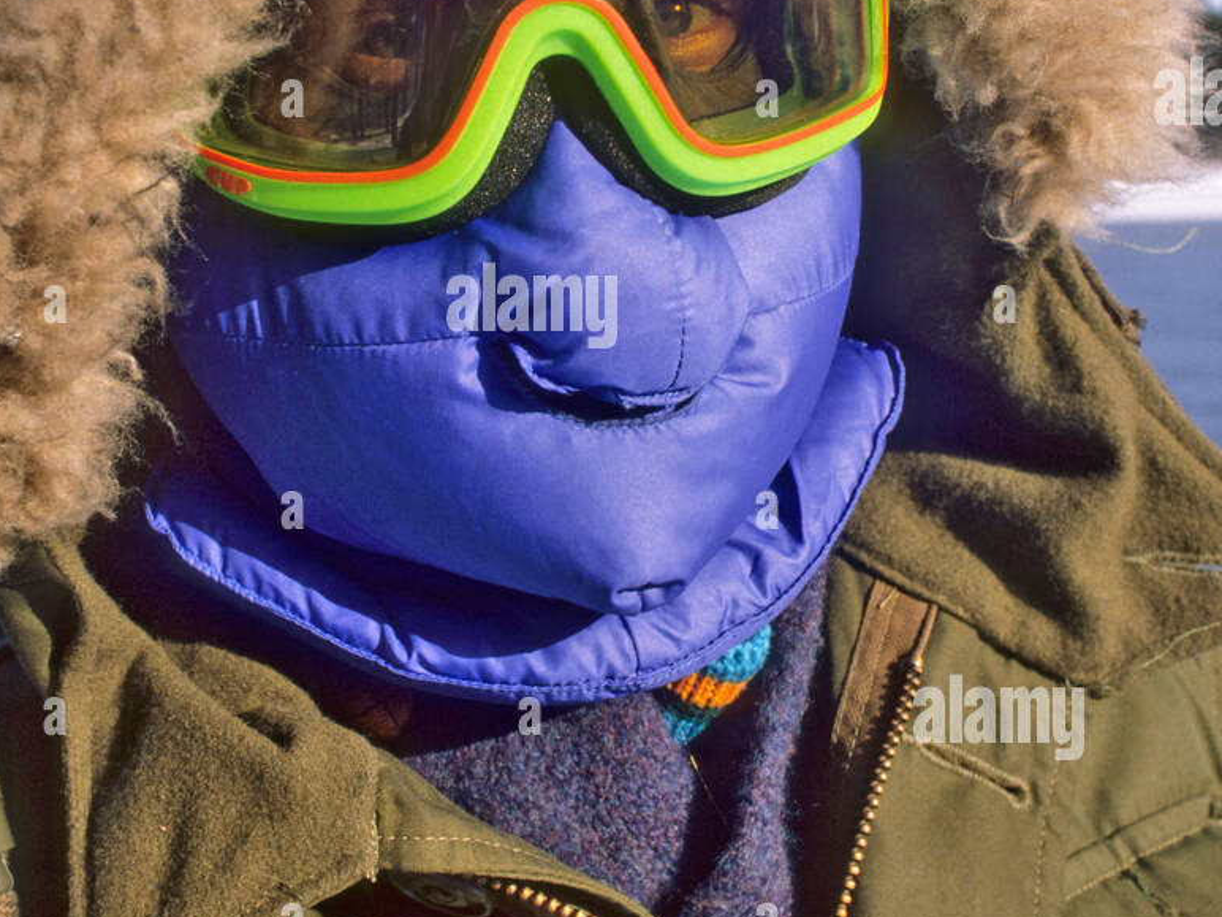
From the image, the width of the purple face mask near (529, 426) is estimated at 0.187m.
